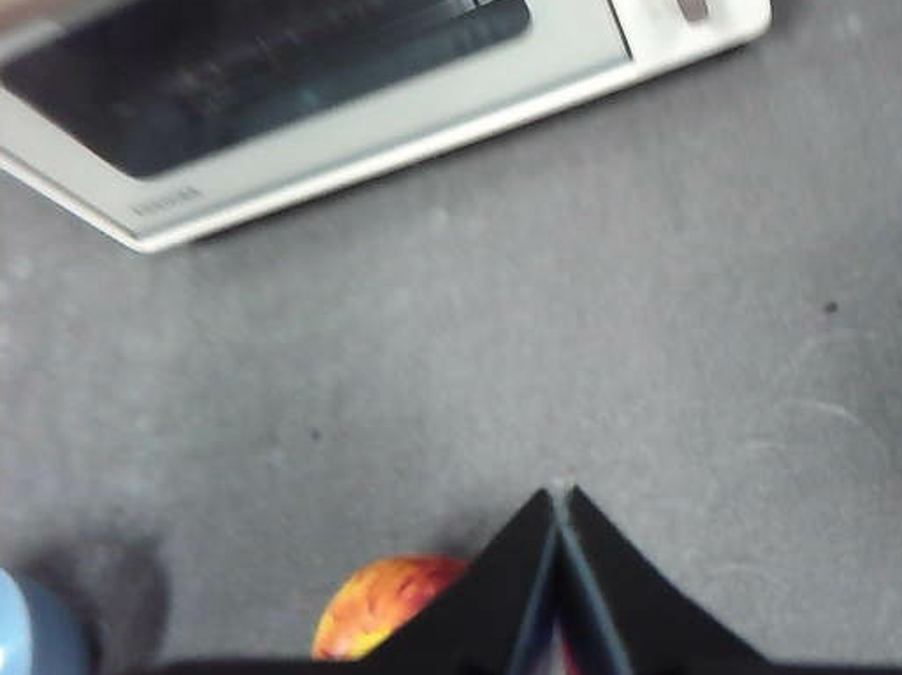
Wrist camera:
Looking at this photo, which direction (right or left) should the gripper shift to avoid the blue bowl at 39,663?
Answer: right
As seen in this image, should the gripper go down or up to get clear of the blue bowl at 39,663?
Answer: up
